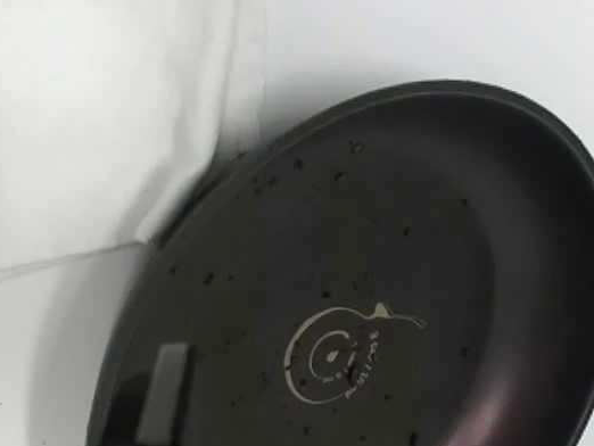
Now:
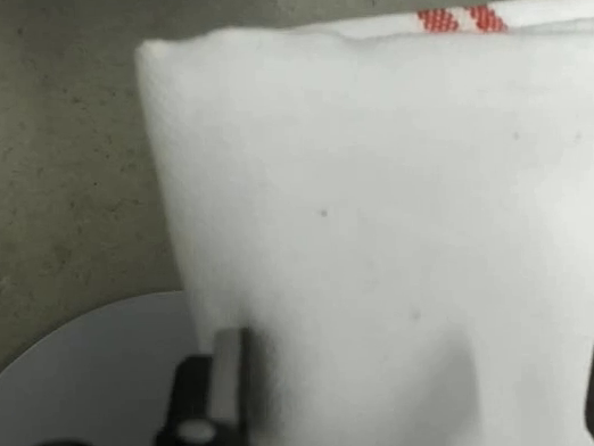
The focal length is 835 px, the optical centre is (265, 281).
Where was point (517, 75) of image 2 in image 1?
out of view
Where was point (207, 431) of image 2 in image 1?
on the gripper
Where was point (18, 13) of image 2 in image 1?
out of view
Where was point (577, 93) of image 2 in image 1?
out of view
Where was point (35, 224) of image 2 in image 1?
out of view
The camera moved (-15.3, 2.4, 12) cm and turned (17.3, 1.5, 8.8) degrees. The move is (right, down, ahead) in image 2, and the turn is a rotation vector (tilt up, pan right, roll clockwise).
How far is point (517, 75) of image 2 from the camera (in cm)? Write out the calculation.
In image 1: out of view, so can't triangulate
Depth by eye ≈ 18.3 cm
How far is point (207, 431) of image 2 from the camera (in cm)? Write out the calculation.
In image 1: it moves with the camera, so can't triangulate
Depth by eye ≈ 12.0 cm
